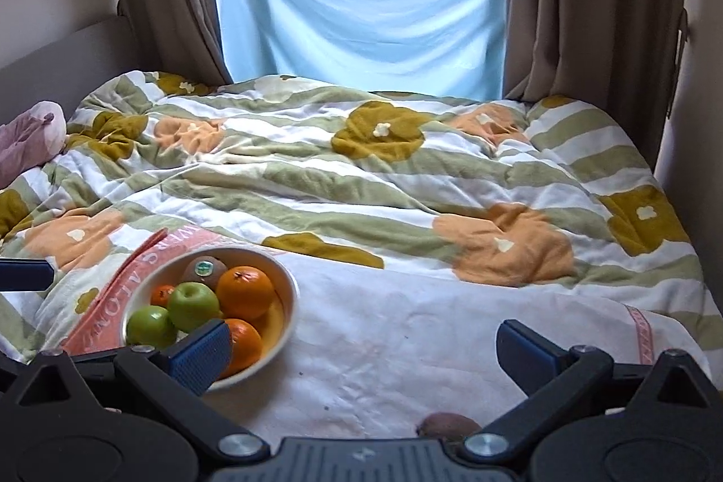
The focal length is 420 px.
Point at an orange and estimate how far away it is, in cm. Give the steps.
Location: (244, 290)
Edges: (236, 267), (255, 319)
Apparent size = √((255 − 236)² + (319 − 267)²) = 55 px
Actual size ≈ 5.7 cm
Depth = focal length × actual size / apparent size = 420 × 5.7 / 55 = 43.5 cm
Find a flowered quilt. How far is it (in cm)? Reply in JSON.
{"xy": [504, 193], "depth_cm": 88.4}
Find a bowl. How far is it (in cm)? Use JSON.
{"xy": [276, 326], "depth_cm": 42.6}
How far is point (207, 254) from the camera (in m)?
0.487
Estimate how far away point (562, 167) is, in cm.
92.4
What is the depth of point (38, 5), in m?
1.045
